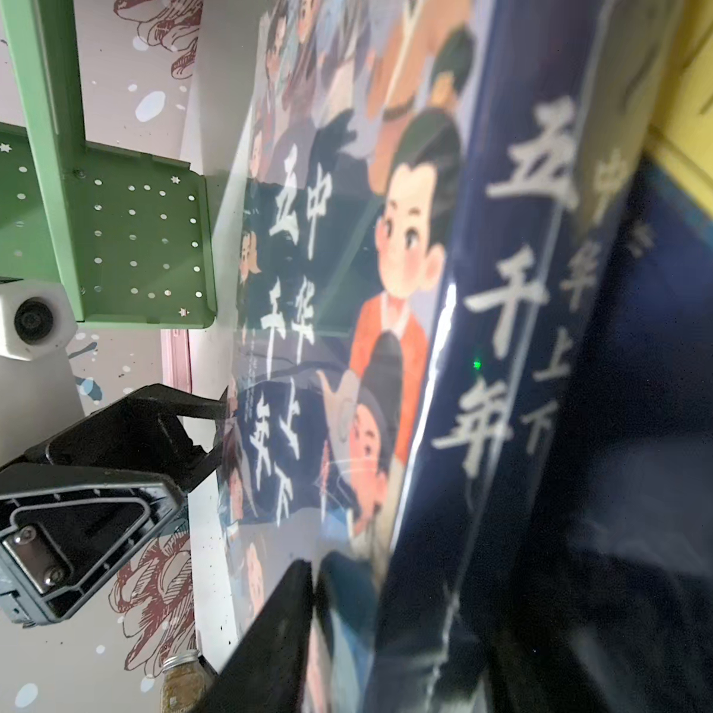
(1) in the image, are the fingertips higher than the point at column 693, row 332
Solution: no
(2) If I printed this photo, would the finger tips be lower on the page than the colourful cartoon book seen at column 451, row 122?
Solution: yes
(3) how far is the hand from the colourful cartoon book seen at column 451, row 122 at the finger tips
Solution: ~89 mm
